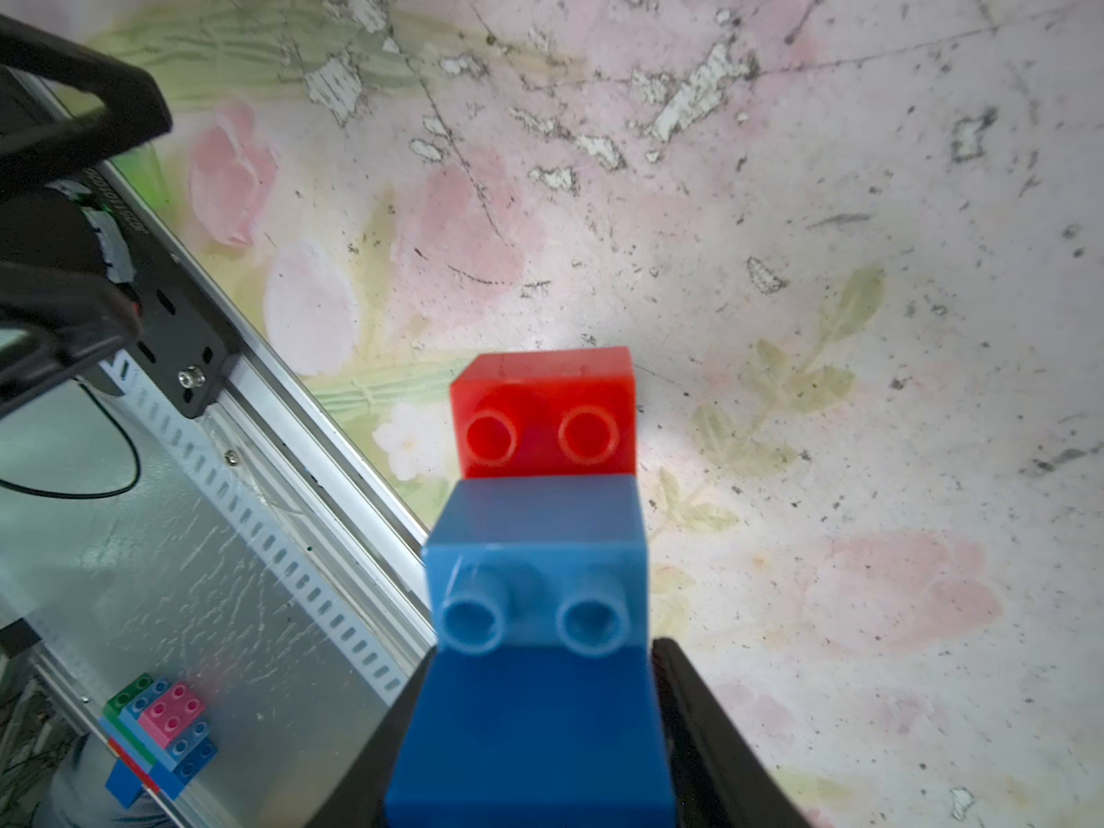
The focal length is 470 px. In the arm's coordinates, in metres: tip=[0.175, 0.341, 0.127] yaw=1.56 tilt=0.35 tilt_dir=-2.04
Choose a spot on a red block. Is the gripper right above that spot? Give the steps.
Red block: at (541, 406)
Spot straight below the gripper: (634, 447)
Gap right in the picture ≈ -0.006 m
Gap up in the picture ≈ 0.049 m
Picture right, in the arm's axes = (cos(yaw), sin(yaw)) = (cos(1.56), sin(1.56)) = (0.011, 1.000)
Picture up, in the arm's axes = (-sin(yaw), cos(yaw)) = (-1.000, 0.011)
Move = gap right * picture right + gap up * picture up = -0.006 * (0.011, 1.000) + 0.049 * (-1.000, 0.011) = (-0.049, -0.005) m
New position = tip + move = (0.175, 0.341) + (-0.049, -0.005) = (0.126, 0.336) m
Distance to move = sqrt((-0.049)^2 + (-0.005)^2) = 0.049 m
Lined up (within 0.02 m)? 0.049 >= 0.02, so no
